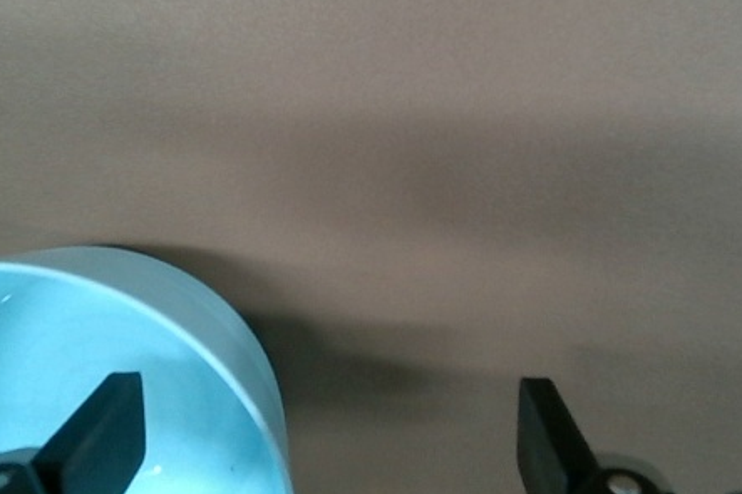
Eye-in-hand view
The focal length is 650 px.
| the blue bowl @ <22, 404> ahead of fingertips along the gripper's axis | 0.6 inches |
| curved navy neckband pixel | not in frame |
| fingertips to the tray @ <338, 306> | not in frame |
